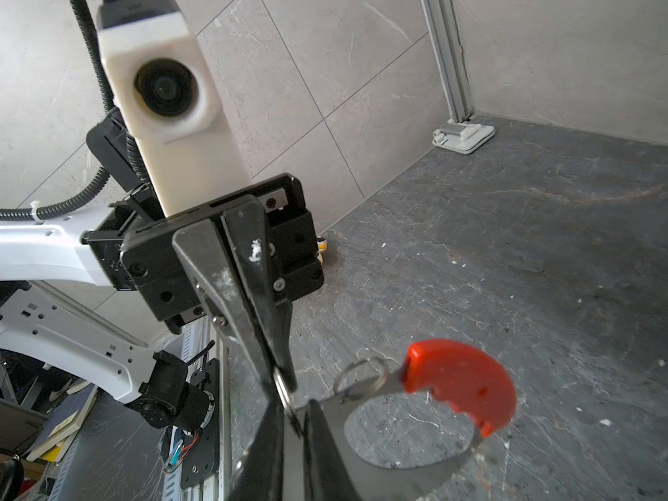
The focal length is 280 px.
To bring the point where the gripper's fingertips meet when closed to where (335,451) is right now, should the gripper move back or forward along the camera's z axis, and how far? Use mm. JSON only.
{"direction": "back", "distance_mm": 24}

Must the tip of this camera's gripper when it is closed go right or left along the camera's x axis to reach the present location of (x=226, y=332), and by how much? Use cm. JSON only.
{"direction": "left", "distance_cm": 4.1}

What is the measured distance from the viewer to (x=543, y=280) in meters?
0.38

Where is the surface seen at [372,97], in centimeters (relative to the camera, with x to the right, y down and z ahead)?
(7.8, -31.7, 64.1)

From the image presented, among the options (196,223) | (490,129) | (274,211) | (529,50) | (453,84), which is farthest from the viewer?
(453,84)

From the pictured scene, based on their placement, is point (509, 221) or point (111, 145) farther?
point (509, 221)

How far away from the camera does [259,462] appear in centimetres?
6.4

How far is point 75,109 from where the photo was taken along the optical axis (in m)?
0.45

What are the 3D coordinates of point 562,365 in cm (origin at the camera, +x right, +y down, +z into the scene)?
(22.1, 10.7, 31.5)

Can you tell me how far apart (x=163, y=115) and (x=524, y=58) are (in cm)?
62.6

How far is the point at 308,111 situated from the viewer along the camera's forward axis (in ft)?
1.99

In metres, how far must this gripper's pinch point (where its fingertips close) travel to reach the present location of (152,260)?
0.09

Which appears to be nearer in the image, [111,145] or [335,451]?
[335,451]

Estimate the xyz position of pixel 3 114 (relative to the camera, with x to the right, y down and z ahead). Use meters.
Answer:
(-0.585, -0.228, 0.416)

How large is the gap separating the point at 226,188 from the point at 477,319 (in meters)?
0.35

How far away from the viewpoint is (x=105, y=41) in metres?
0.08

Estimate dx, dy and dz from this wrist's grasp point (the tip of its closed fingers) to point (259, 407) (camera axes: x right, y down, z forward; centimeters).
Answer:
(-10.8, 18.8, 34.8)

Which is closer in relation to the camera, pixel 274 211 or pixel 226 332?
pixel 226 332

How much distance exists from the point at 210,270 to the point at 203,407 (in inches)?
18.17

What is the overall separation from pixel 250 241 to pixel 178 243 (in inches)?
1.29

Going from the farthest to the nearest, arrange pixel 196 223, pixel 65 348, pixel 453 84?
pixel 453 84, pixel 65 348, pixel 196 223

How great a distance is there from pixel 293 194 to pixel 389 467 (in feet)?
1.00

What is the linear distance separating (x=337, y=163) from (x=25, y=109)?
24.08 inches

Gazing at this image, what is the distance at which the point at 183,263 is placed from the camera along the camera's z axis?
4.65 inches

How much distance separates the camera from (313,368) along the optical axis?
1.446 feet

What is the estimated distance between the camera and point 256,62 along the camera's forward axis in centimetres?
52.9

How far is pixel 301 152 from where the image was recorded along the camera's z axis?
64.1 centimetres
